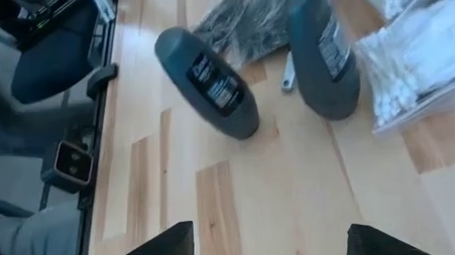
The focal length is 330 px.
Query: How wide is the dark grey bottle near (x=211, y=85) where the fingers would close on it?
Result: 0.041 metres
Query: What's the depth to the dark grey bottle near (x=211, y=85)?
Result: 0.248 metres
